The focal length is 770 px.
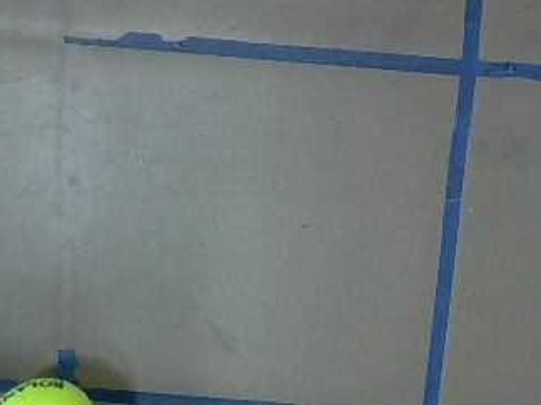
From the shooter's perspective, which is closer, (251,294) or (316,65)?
(316,65)

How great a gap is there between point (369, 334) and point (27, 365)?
231 mm

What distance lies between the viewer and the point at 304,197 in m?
0.50

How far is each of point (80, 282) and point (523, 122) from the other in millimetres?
305

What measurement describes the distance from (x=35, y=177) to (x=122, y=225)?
0.205 feet

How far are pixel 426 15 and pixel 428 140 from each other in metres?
0.08

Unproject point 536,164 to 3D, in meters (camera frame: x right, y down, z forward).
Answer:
(0.167, -0.024, 0.471)

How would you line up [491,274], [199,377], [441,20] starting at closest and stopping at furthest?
[441,20], [491,274], [199,377]

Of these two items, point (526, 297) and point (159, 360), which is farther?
point (159, 360)

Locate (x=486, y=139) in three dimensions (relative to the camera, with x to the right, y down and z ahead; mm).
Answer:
(135, -39, 471)

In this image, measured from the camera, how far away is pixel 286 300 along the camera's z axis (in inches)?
20.24

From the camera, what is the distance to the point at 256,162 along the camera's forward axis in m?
0.49

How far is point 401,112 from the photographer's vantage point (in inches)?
18.66

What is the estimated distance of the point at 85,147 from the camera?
1.660 feet

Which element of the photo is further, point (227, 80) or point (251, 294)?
point (251, 294)

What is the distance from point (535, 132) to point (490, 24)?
0.241 ft

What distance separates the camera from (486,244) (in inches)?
19.18

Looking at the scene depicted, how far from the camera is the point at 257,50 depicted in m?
0.48

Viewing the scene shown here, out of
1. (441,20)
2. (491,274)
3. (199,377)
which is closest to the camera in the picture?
(441,20)

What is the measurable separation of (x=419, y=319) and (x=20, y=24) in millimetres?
314

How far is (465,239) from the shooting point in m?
0.49

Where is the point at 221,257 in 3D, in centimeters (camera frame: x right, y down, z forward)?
(-3.1, 3.6, 51.3)

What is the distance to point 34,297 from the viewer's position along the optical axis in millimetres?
536
